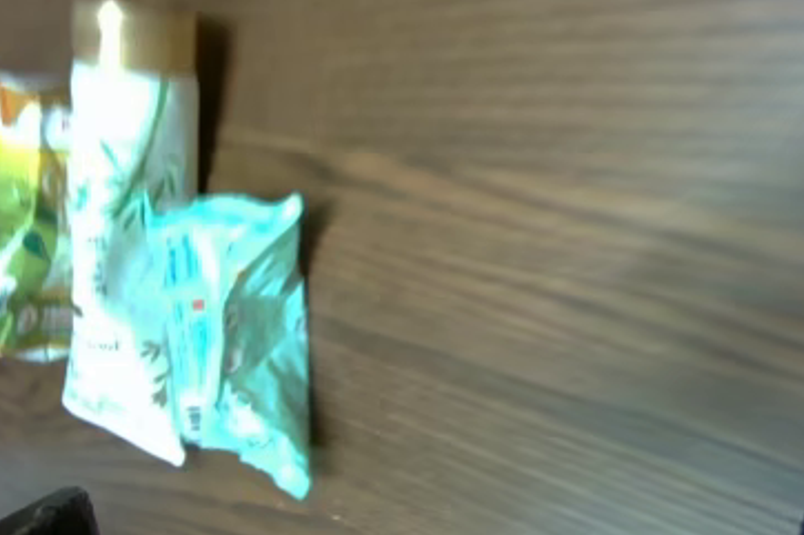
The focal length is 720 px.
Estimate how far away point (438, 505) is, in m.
0.290
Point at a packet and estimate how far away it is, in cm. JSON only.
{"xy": [18, 271], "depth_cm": 33.0}
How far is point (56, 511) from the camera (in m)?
0.086
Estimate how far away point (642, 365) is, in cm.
24.2
